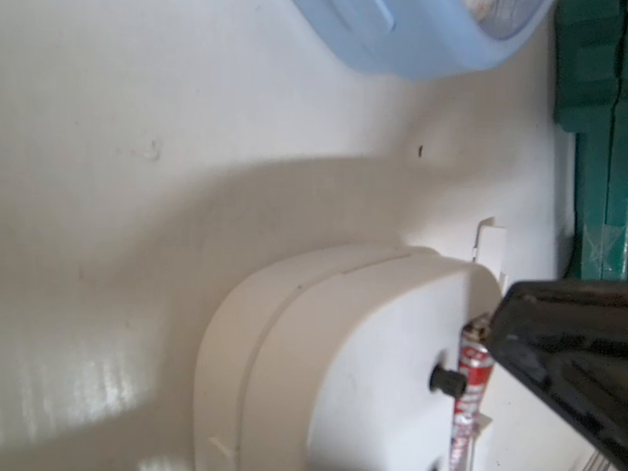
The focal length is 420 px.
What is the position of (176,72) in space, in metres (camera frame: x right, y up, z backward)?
(-0.027, 0.030, -0.083)

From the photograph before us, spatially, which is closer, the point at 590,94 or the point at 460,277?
the point at 460,277

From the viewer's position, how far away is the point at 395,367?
0.290 ft

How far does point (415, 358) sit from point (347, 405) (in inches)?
0.94

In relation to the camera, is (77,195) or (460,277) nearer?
(77,195)

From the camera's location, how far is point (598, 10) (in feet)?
0.703

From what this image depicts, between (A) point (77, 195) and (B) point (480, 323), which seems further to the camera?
(B) point (480, 323)

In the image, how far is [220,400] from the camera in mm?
83

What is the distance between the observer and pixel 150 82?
8.0cm

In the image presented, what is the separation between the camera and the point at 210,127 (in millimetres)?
90

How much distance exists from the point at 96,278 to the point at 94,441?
3.3cm

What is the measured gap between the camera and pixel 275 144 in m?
0.103

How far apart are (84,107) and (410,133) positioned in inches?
4.03

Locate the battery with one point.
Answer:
(468, 408)

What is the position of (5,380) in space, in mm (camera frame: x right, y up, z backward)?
(-55, -24, -68)

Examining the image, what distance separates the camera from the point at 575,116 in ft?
0.782

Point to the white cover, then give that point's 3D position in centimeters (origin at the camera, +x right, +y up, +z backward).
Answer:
[492,241], at (8.3, -0.4, -20.8)

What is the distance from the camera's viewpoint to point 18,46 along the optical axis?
2.54 inches

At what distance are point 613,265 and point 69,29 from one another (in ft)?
0.930
